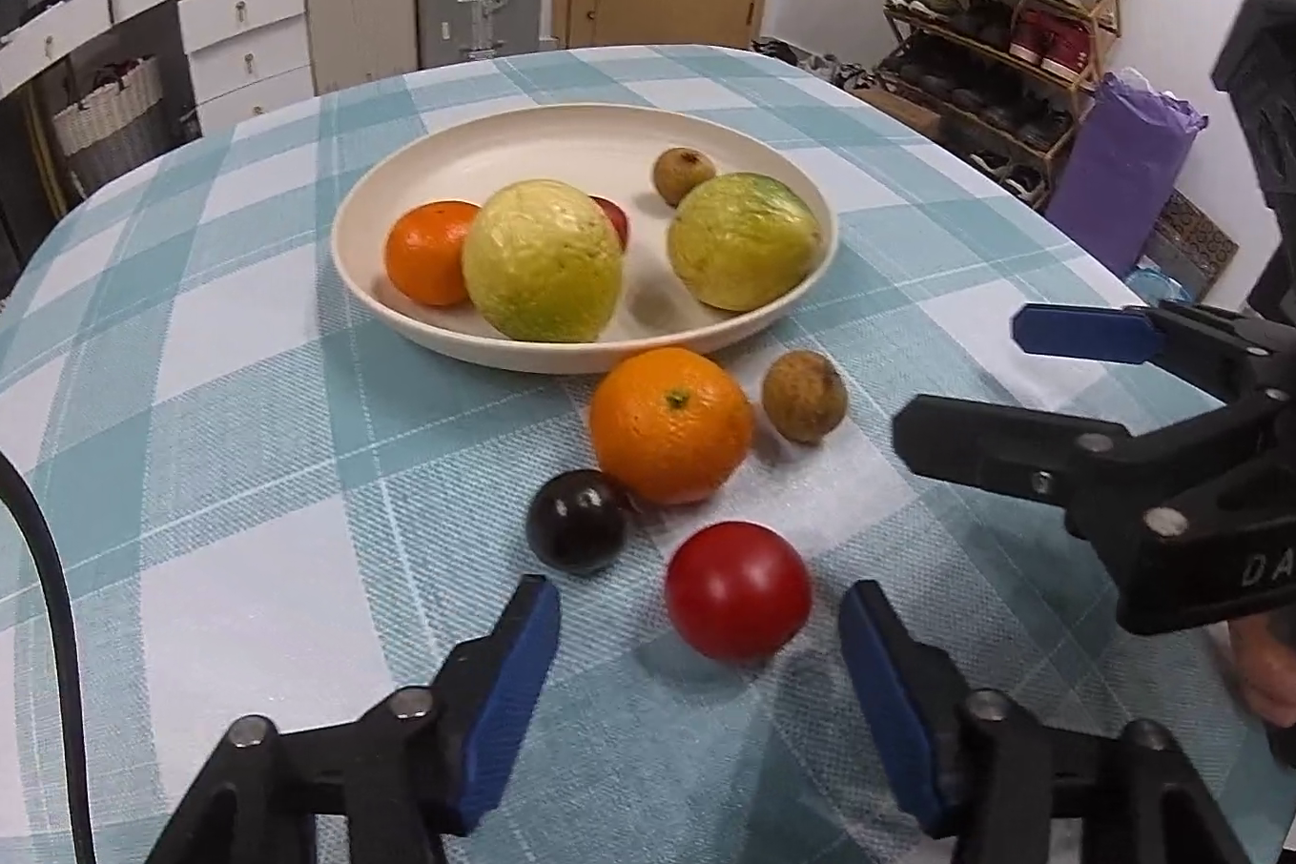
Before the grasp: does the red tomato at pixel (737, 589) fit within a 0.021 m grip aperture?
no
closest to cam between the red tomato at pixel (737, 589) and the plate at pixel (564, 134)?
the red tomato
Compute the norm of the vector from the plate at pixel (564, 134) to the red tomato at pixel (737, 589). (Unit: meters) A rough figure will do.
0.29 m
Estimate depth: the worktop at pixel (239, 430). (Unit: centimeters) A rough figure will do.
17 cm
